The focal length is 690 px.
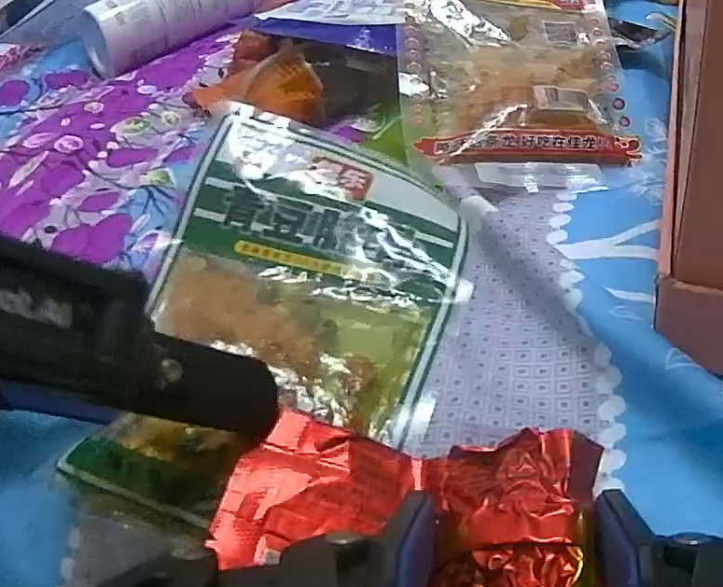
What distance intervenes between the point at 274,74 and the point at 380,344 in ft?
0.621

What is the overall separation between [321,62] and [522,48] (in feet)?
0.319

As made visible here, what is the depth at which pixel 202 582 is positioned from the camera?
8.2cm

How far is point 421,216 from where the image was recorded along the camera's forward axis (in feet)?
0.785

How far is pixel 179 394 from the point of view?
0.453 feet

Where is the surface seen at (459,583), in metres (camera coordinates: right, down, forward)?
(0.017, 0.055, 0.122)

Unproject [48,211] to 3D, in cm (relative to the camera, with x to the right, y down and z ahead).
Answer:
(-14.9, -4.0, 30.1)

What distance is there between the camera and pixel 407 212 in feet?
0.782

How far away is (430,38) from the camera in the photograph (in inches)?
12.24

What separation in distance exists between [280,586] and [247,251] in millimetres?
150

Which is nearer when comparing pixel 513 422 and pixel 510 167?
pixel 513 422

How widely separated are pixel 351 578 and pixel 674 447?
0.358 feet

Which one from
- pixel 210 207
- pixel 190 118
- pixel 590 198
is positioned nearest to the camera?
pixel 210 207

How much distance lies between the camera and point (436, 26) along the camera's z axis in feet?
1.034

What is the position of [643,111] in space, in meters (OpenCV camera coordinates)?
(0.129, -0.088, 0.299)

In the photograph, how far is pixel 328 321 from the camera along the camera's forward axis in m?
0.211

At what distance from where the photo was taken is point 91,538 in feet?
0.580

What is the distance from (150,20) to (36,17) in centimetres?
10.1

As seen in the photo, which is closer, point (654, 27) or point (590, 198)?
point (590, 198)

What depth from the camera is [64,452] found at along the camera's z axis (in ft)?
0.649

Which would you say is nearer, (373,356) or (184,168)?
(373,356)

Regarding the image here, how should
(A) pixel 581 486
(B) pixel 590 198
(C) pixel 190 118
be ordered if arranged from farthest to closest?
(C) pixel 190 118 > (B) pixel 590 198 > (A) pixel 581 486

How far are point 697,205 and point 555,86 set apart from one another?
15.4cm
